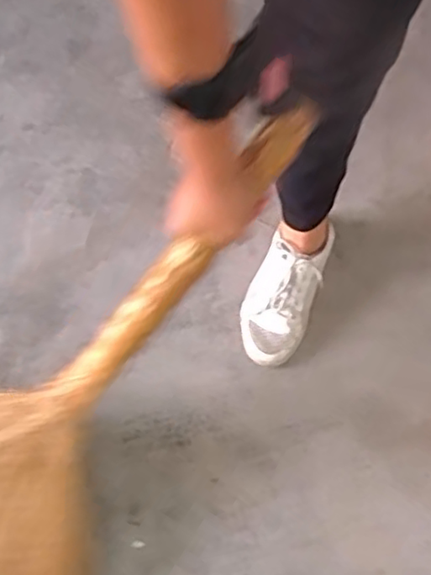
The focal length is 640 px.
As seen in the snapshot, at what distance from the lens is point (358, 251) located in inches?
38.68

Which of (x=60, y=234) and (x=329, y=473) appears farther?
(x=60, y=234)

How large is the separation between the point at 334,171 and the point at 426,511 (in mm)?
455

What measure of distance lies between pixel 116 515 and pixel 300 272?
1.337 feet

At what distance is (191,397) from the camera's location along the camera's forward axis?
34.63 inches

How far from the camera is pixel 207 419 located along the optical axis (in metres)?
0.862

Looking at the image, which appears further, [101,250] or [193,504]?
[101,250]

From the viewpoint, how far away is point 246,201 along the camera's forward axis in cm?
57.6

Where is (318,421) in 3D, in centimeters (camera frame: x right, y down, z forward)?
(14.0, 18.4, 85.9)

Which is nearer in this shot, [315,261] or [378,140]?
[315,261]

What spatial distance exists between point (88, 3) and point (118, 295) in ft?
1.746

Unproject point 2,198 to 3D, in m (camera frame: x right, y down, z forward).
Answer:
(-0.336, -0.137, 1.017)

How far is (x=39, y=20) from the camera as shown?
1.142 metres

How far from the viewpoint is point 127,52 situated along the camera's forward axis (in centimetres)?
110.1

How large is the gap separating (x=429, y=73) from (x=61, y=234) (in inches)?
25.61

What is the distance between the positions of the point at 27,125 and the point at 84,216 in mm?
192

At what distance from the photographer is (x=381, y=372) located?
2.939ft

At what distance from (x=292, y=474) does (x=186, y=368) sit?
0.208m

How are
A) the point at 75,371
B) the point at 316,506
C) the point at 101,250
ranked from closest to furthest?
the point at 75,371, the point at 316,506, the point at 101,250

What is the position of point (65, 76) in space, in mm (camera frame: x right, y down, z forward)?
(-251, -347, 1103)

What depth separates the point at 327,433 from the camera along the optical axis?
851 mm

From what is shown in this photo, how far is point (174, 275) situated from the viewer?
0.622m

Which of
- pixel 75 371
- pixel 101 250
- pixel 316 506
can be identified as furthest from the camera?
pixel 101 250
